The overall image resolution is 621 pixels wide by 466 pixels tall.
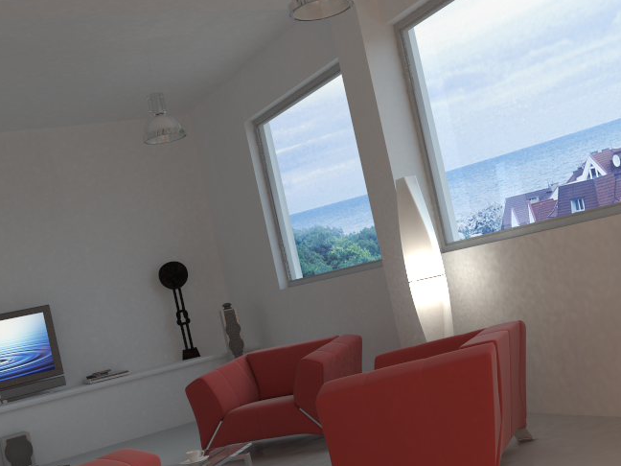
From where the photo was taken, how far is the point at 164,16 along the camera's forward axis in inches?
270

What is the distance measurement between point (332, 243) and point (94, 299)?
10.1 ft

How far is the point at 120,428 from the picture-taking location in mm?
8869

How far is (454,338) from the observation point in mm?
4898

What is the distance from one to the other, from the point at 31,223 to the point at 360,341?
4.42m

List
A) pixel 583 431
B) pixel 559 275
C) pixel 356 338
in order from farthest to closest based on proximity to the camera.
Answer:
1. pixel 356 338
2. pixel 559 275
3. pixel 583 431

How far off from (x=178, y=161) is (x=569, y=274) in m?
6.05

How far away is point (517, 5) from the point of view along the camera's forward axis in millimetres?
5448

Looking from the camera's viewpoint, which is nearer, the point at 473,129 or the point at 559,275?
the point at 559,275

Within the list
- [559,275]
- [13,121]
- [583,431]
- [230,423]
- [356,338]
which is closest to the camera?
[583,431]

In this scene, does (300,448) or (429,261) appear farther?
(300,448)

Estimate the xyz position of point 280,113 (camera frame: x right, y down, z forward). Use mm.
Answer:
(-298, -1187, 8561)

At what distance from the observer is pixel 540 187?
5.52 meters

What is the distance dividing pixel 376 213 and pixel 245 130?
110 inches

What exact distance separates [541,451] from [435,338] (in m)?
1.40

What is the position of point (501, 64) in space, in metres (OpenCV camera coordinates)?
(1.27, -1.12, 5.66)

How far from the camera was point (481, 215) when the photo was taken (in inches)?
239

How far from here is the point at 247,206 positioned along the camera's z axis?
9.31 m

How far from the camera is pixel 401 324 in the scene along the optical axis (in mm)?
6634

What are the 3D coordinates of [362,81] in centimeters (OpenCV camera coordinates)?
(40, -116, 657)

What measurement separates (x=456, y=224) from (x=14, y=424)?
4912mm

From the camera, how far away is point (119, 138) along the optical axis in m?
9.97

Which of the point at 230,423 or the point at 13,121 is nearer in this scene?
the point at 230,423
